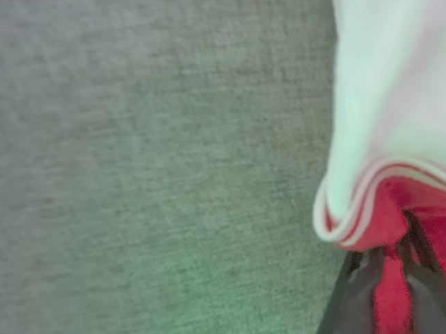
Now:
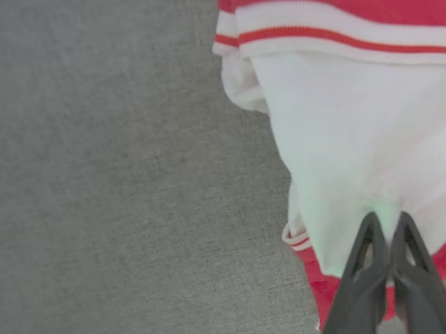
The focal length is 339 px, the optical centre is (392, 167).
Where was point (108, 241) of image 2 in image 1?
out of view
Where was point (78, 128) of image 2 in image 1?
[22, 195]
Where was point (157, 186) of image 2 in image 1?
[169, 303]
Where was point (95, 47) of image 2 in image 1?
[53, 44]
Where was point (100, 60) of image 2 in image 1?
[62, 72]
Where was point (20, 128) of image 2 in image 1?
out of view
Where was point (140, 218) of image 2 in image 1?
out of view
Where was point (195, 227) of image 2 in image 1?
out of view
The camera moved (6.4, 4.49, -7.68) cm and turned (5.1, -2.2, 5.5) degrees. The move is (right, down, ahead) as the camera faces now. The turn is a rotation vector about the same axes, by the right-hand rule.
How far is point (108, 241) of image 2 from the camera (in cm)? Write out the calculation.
In image 1: out of view, so can't triangulate
Depth by eye ≈ 17.4 cm
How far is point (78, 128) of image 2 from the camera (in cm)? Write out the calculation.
In image 1: (22, 195)
Lens distortion: too large to triangulate
Depth by eye ≈ 16.6 cm
